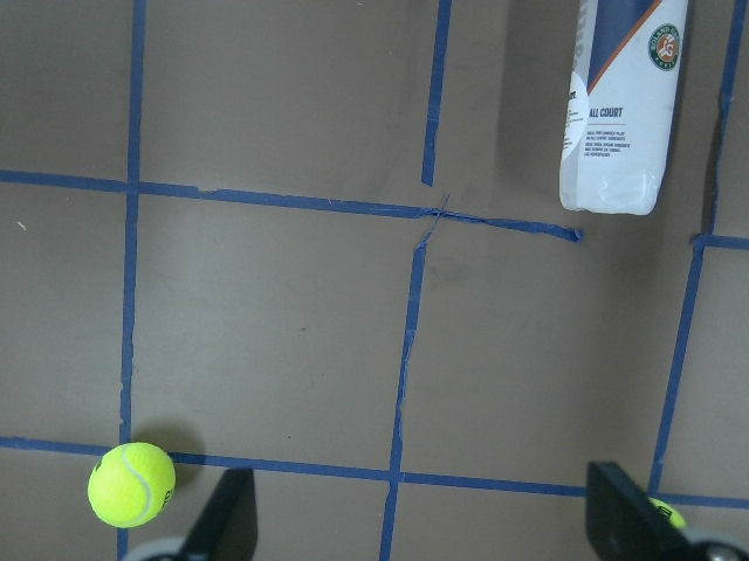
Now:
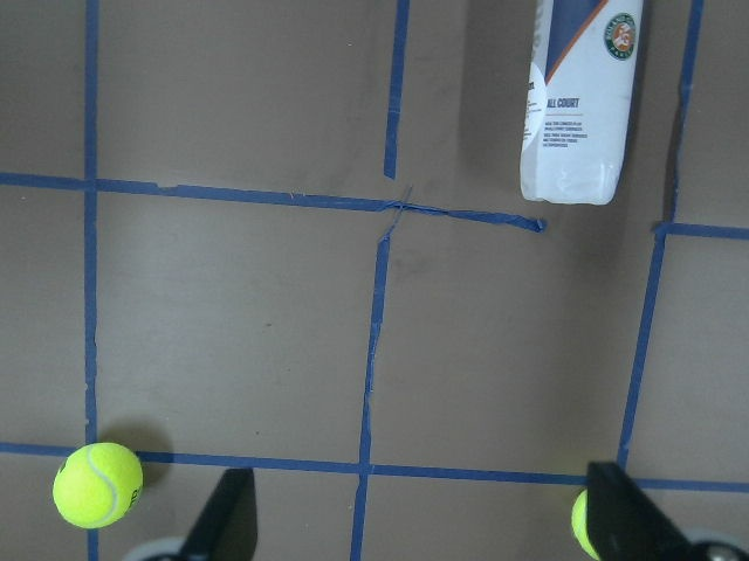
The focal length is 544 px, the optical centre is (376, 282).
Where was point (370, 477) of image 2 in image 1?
[400, 485]
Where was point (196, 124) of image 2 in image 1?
[237, 130]
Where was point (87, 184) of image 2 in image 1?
[129, 186]
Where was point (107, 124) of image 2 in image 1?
[151, 128]
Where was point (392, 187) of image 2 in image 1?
[430, 194]
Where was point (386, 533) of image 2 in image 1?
[415, 542]
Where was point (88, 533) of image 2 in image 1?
[118, 532]
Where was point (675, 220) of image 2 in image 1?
[714, 232]
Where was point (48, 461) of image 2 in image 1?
[84, 459]
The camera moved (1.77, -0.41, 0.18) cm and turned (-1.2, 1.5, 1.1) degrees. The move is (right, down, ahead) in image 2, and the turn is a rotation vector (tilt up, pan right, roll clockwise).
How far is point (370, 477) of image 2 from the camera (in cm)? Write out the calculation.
In image 1: (400, 485)
Lens distortion: small
With the camera's turn undone = (400, 485) rotated by (1.2, -1.5, -1.1) degrees = (389, 472)
Disparity in x = 389 - 370 = 19 px
Pixels from centre = 389 - 376 = 13 px
Depth = (focal length * move right - pixels from centre * move ahead) / disparity = (544 * 1.77 - 13 * 0.18) / 19 = (962.88 - 2.34) / 19 = 960.54 / 19 = 50.6 cm
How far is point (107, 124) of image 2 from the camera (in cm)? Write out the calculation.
In image 1: (151, 128)
Lens distortion: small
With the camera's turn undone = (151, 128) rotated by (1.2, -1.5, -1.1) degrees = (130, 118)
Disparity in x = 130 - 107 = 23 px
Pixels from centre = 130 - 376 = -246 px
Depth = (focal length * move right - pixels from centre * move ahead) / disparity = (544 * 1.77 - (-246) * 0.18) / 23 = (962.88 - (-44.28)) / 23 = 1007.16 / 23 = 43.8 cm
